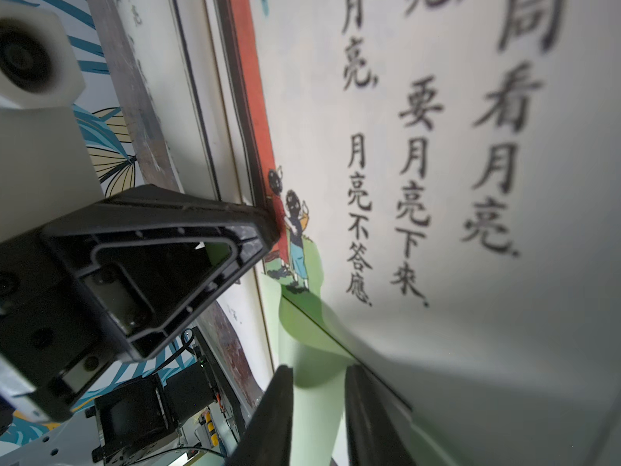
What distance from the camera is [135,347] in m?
0.113

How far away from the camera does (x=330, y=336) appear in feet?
0.333

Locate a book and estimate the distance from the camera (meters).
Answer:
(314, 343), 0.103 meters

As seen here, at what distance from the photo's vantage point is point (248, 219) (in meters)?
0.097

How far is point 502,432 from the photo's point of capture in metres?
0.056

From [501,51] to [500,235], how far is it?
0.089ft

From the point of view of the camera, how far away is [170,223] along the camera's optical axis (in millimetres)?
96

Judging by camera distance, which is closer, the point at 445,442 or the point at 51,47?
the point at 445,442

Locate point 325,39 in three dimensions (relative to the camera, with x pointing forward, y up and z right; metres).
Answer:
(0.061, 0.042, 0.004)

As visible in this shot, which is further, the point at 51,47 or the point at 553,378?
the point at 51,47

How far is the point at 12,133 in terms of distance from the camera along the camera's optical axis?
99mm

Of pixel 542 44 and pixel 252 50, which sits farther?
pixel 252 50

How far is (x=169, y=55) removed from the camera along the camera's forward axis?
12.3cm

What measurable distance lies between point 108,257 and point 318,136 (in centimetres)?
9.4

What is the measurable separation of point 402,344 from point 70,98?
157 mm

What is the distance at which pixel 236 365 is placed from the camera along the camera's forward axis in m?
0.300

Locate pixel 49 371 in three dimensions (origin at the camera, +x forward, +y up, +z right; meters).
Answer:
(0.101, -0.048, -0.097)

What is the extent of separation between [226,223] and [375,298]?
0.058 m
